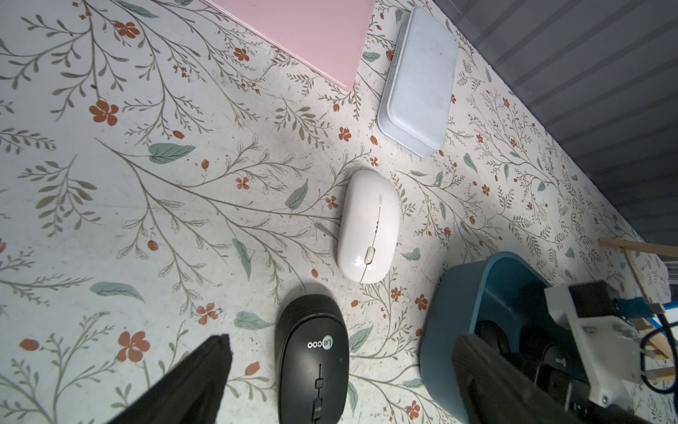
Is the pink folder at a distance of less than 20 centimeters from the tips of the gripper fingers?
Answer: No.
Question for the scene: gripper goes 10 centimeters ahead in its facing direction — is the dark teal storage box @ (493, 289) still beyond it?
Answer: Yes.
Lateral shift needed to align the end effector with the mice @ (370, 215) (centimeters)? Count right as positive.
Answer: +3
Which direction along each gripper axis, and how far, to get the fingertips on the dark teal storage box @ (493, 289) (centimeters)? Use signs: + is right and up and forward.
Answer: (+20, -13, +17)
